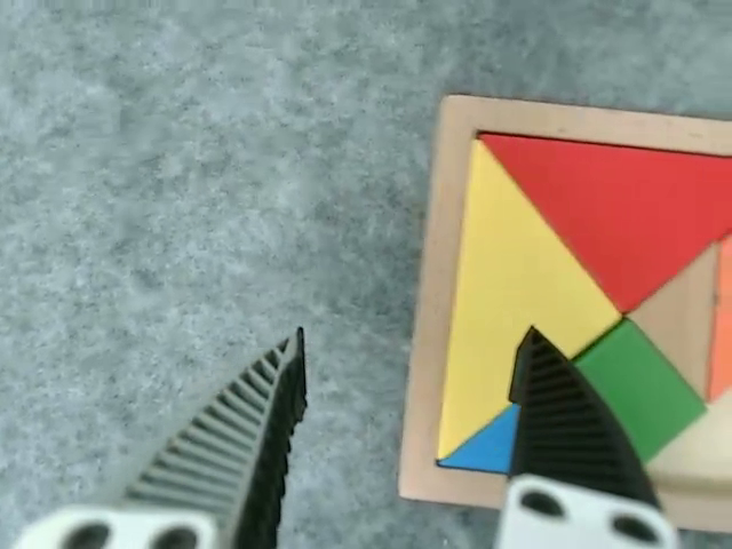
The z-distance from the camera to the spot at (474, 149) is 5.8 inches.
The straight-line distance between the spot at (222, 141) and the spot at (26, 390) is 3.8 inches.
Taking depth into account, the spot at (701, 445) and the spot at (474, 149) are 4.2 inches apart.
